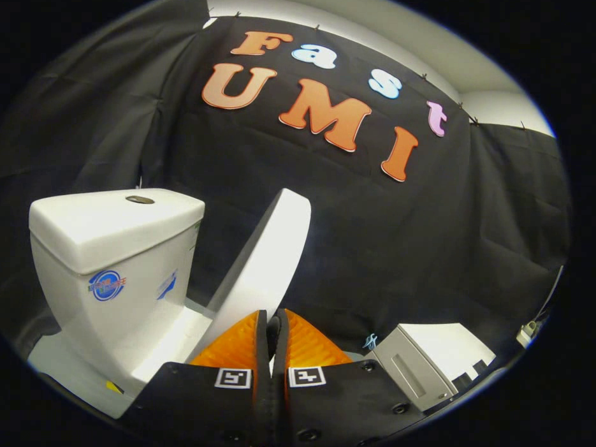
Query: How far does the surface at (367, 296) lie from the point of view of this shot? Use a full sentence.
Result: The camera is separated from the surface at (367, 296) by 118.9 cm.
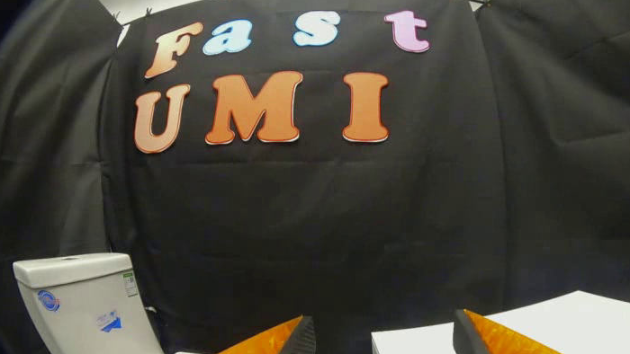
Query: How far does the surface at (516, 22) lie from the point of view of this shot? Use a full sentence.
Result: The camera is separated from the surface at (516, 22) by 95.1 cm.
